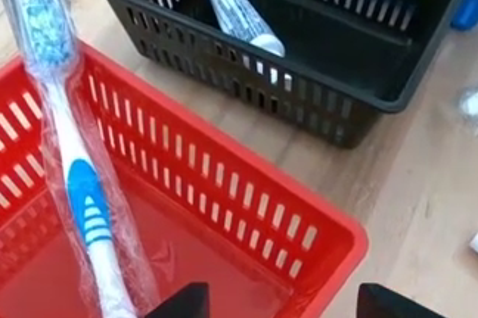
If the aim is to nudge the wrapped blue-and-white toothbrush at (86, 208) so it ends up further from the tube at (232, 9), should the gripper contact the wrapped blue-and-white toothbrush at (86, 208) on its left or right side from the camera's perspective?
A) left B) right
B
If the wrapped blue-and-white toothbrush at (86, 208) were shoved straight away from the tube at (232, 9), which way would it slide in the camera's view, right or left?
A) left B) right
A
